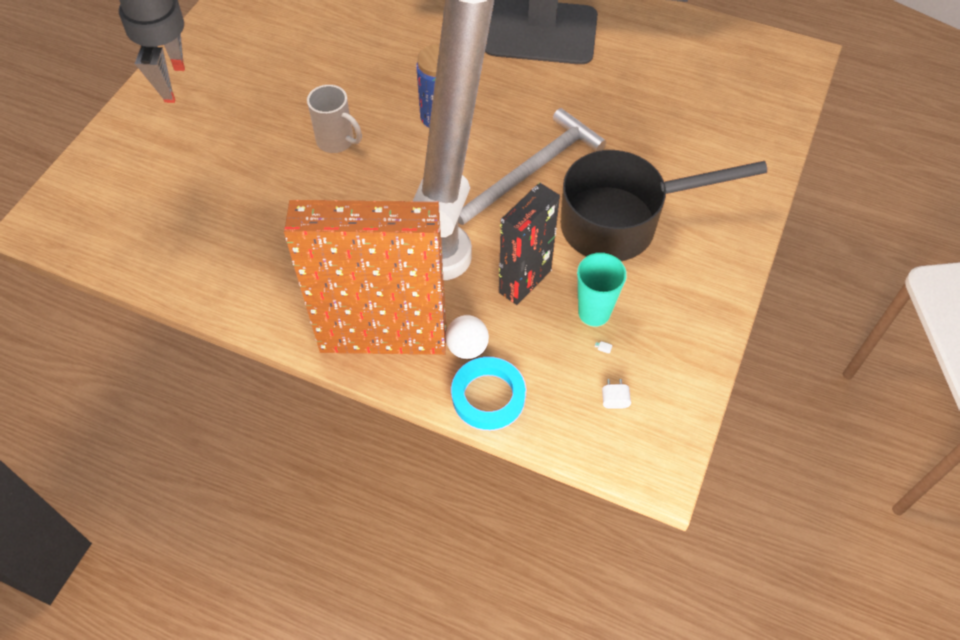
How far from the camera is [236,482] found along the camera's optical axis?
2.290 metres

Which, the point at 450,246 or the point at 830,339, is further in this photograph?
the point at 830,339

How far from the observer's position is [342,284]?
1289 millimetres

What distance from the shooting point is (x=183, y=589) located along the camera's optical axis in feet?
7.049

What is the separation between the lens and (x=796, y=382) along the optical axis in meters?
2.440

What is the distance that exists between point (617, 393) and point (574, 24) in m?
0.845

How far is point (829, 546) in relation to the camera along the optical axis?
220.3 cm

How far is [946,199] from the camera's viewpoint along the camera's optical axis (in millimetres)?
2773

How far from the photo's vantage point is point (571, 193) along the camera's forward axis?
62.98 inches

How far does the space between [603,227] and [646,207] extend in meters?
0.173

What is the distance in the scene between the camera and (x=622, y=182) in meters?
1.612

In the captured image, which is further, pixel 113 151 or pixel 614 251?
pixel 113 151

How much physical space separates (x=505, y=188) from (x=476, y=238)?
4.29 inches

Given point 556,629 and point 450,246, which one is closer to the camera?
point 450,246

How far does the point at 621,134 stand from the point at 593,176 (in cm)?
15.2

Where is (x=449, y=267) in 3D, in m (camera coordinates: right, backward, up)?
(-0.050, -1.501, 0.086)

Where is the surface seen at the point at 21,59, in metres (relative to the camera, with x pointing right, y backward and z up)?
(-1.549, -3.098, 0.880)

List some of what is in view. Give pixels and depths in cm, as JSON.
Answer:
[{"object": "cup", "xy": [599, 279], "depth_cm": 146.3}, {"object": "box", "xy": [527, 242], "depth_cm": 137.6}]
